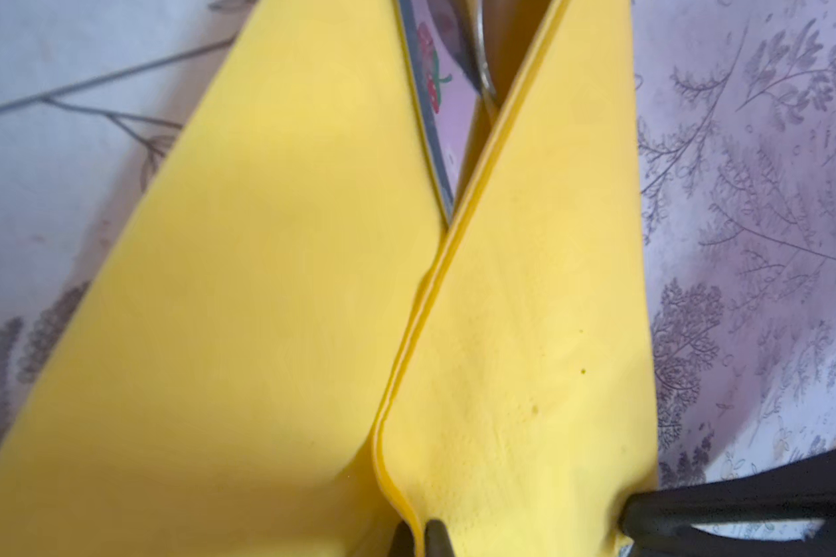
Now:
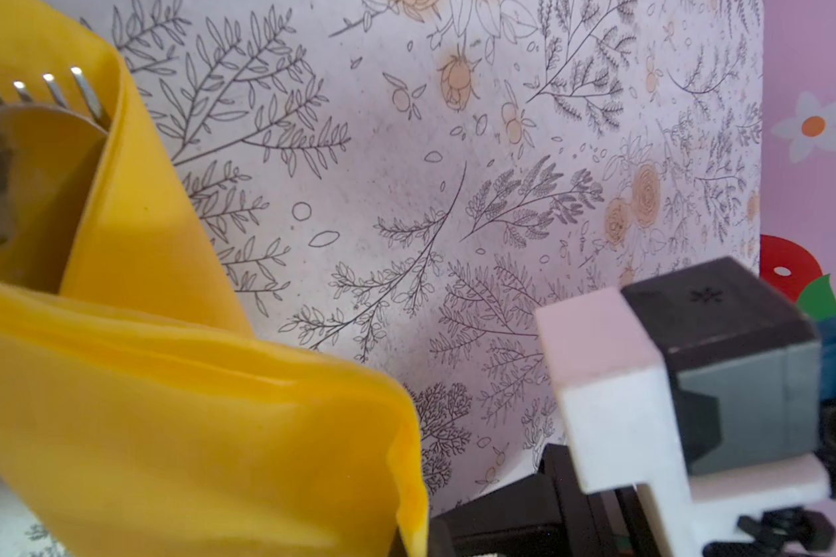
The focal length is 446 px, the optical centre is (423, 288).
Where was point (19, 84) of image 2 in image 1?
out of view
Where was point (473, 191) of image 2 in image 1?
[751, 51]
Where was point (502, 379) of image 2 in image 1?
[748, 289]
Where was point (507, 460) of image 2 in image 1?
[742, 385]
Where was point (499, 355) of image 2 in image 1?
[749, 260]
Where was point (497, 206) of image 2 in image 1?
[767, 75]
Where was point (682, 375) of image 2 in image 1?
out of view
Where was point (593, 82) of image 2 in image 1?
out of view
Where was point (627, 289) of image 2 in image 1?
moved
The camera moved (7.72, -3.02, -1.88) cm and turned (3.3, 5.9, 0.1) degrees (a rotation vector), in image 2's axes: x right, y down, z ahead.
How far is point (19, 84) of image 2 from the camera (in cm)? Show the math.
Match in image 1: out of view, so can't triangulate
Depth ≈ 9.3 cm
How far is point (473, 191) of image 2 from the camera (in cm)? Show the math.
Match in image 1: (751, 51)
Lens distortion: small, but non-square pixels can throw off triangulation
Depth ≈ 19.1 cm
